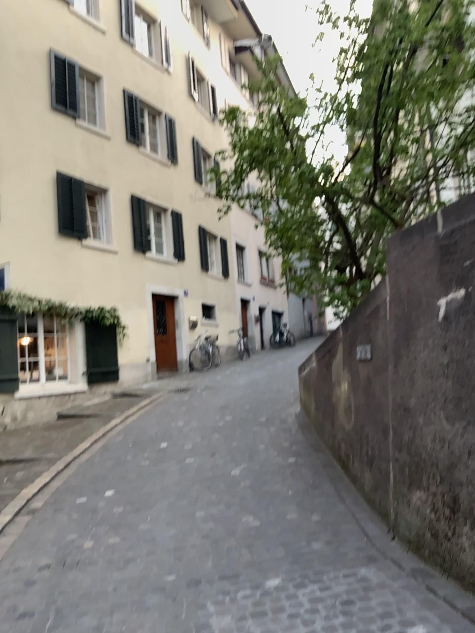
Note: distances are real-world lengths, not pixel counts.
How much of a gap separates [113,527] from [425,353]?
2.85m

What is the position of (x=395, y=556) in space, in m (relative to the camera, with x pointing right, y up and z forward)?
(1.00, -1.54, 3.38)

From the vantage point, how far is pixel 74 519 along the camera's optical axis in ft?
15.3

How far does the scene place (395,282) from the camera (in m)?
3.74

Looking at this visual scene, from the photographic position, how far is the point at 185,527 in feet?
13.8

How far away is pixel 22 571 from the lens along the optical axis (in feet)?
12.2

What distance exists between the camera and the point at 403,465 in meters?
3.54

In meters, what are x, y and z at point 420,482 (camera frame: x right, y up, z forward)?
(1.14, -1.05, 3.32)

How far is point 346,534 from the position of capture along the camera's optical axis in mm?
3793

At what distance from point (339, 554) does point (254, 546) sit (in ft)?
1.96

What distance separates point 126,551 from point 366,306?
2689mm

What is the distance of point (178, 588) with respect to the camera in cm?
322

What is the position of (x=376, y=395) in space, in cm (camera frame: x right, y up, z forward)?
(105, -62, 407)

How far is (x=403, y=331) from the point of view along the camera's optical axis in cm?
363

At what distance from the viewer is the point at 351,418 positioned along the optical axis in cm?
478
